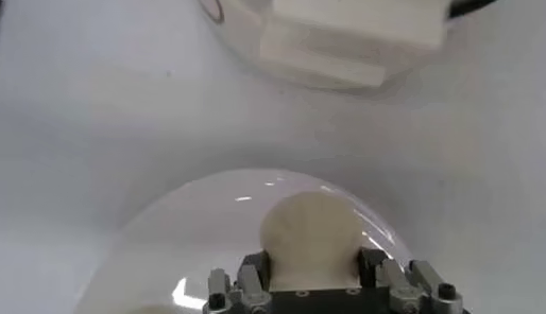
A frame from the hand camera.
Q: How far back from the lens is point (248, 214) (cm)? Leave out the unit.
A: 32.2
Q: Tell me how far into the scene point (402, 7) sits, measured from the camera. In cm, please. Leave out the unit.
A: 16.0
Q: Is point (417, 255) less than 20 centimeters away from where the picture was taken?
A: no
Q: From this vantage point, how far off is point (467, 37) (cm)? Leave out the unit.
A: 38.4
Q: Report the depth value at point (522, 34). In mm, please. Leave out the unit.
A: 392
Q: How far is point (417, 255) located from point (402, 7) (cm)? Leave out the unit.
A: 25.8
